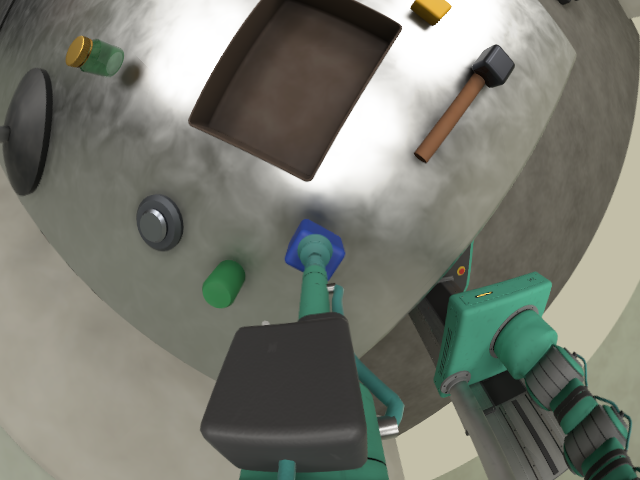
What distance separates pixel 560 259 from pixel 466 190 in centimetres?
211.4

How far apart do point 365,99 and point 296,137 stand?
102 mm

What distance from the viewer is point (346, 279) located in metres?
0.356

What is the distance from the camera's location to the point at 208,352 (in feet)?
1.341

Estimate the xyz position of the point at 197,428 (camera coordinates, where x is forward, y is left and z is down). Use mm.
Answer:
(926, 656, 1009)

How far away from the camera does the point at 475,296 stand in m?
0.463

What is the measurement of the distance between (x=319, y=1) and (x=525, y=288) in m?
0.682

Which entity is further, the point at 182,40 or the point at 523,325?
the point at 523,325

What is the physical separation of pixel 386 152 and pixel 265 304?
28.4cm

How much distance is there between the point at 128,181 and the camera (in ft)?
0.985

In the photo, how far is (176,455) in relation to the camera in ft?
2.349

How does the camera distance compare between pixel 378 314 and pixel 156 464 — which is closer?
pixel 378 314

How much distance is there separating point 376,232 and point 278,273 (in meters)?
0.152

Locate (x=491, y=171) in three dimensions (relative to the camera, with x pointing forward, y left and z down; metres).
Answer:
(0.303, -0.263, -0.105)

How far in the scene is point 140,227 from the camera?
0.980 feet

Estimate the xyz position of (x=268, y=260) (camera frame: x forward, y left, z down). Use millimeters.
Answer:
(345, 74, 29)

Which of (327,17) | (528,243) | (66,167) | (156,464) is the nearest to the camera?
(327,17)

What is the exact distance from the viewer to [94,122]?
10.28 inches

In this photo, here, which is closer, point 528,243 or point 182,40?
point 182,40

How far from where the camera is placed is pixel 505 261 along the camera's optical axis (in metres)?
1.349

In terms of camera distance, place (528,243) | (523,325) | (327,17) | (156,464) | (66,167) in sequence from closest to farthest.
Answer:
(327,17) → (66,167) → (523,325) → (156,464) → (528,243)

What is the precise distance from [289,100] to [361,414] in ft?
1.028

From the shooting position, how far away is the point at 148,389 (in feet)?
3.015
